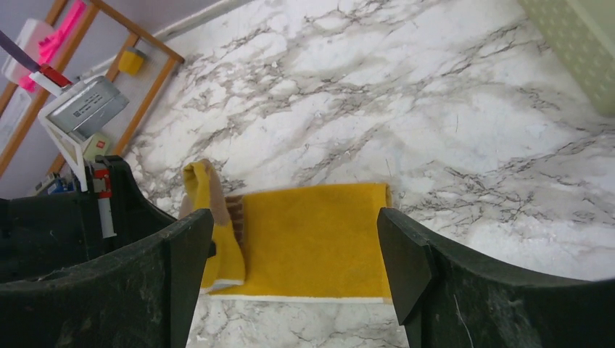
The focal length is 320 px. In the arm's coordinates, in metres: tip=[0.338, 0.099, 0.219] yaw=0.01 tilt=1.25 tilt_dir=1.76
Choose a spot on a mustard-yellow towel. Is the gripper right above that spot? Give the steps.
Mustard-yellow towel: pixel (312, 257)
Going straight down, the gripper lands at: (396, 251)
Gap right in the image ≈ -0.091 m
Gap up in the image ≈ -0.002 m
Image right, in the arm's axes = (cos(yaw), sin(yaw)) = (cos(0.01), sin(0.01)) = (1.000, 0.010)
Image up, in the arm's axes = (-sin(yaw), cos(yaw)) = (-0.010, 1.000)
Move = gap right * image right + gap up * image up = -0.091 * (1.000, 0.010) + (-0.002) * (-0.010, 1.000) = (-0.091, -0.003) m
Target = tip + move = (0.338, 0.099) + (-0.091, -0.003) = (0.247, 0.096) m
Length of the move = sqrt((-0.091)^2 + (-0.003)^2) = 0.091 m
Lined up (within 0.02 m)? 0.091 >= 0.02, so no
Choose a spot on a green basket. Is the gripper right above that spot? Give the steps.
Green basket: pixel (575, 22)
Going straight down, the gripper lands at: (396, 251)
Gap right in the image ≈ 0.169 m
Gap up in the image ≈ 0.155 m
Image right, in the arm's axes = (cos(yaw), sin(yaw)) = (cos(0.01), sin(0.01)) = (1.000, 0.010)
Image up, in the arm's axes = (-sin(yaw), cos(yaw)) = (-0.010, 1.000)
Move = gap right * image right + gap up * image up = 0.169 * (1.000, 0.010) + 0.155 * (-0.010, 1.000) = (0.167, 0.157) m
Target = tip + move = (0.338, 0.099) + (0.167, 0.157) = (0.505, 0.256) m
Length of the move = sqrt(0.167^2 + 0.157^2) = 0.229 m
Lined up (within 0.02 m)? 0.229 >= 0.02, so no
